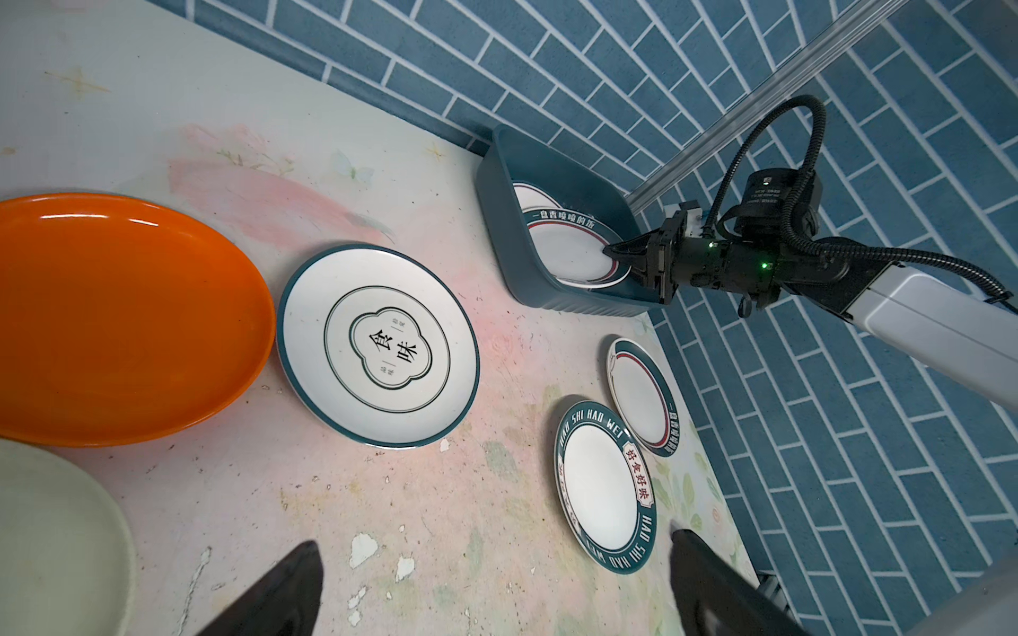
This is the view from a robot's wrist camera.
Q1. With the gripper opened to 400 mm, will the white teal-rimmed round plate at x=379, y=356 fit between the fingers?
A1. Yes

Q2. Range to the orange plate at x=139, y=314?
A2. 223 mm

